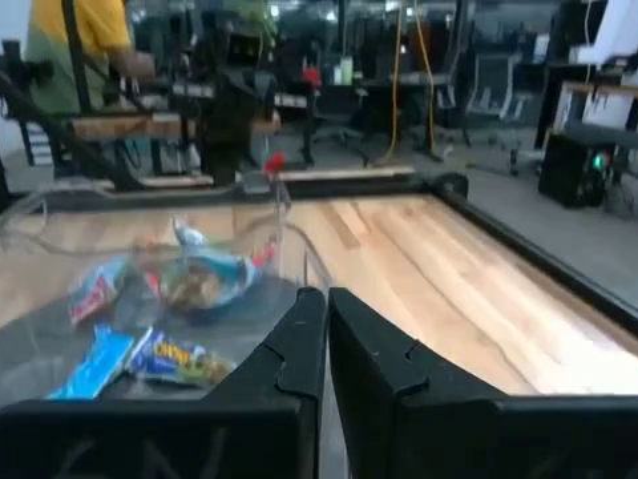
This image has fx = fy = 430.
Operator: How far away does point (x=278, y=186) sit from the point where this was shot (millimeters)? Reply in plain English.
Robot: Point (x=278, y=186) sits 755 mm from the camera.
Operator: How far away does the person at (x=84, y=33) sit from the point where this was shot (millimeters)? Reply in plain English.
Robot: The person at (x=84, y=33) sits 1671 mm from the camera.
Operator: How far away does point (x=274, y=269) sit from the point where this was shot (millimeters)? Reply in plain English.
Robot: Point (x=274, y=269) sits 498 mm from the camera.
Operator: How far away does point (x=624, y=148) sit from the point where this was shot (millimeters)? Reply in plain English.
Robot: Point (x=624, y=148) sits 3262 mm from the camera.
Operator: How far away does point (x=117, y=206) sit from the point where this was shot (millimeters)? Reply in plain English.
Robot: Point (x=117, y=206) sits 689 mm from the camera.
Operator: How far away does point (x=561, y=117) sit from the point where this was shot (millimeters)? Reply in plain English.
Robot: Point (x=561, y=117) sits 3865 mm from the camera.
